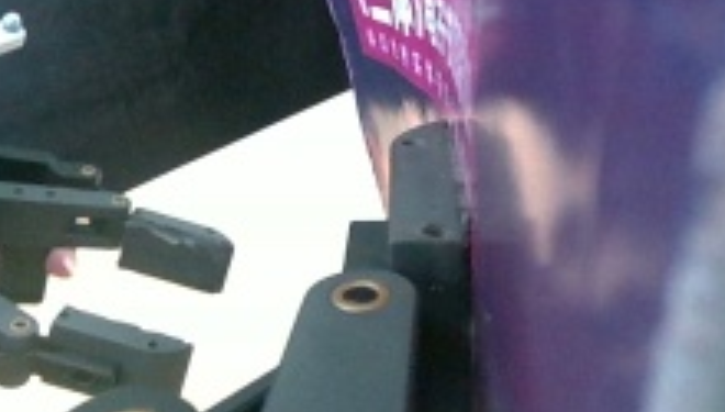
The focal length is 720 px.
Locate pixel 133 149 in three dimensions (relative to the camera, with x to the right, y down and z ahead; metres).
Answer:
(-0.410, -0.104, 1.328)

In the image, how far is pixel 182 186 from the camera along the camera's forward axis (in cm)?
57.4

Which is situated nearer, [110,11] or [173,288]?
[173,288]

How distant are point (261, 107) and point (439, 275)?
1.425 metres

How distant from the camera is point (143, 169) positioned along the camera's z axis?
1356 millimetres

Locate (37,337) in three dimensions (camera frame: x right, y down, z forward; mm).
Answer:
(-91, 37, 214)

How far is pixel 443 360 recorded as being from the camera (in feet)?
0.320

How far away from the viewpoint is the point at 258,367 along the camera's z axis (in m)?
0.391

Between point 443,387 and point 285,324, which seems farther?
point 285,324

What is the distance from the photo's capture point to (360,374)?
0.234ft

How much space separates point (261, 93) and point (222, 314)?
3.576 ft

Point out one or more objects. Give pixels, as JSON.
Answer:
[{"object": "cover", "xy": [647, 74]}]

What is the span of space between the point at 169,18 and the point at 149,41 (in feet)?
0.180

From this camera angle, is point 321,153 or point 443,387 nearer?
point 443,387

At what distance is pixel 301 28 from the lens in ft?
4.878

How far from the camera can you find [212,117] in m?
1.416

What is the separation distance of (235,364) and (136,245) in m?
0.139

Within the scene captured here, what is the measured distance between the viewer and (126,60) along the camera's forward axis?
1.263m
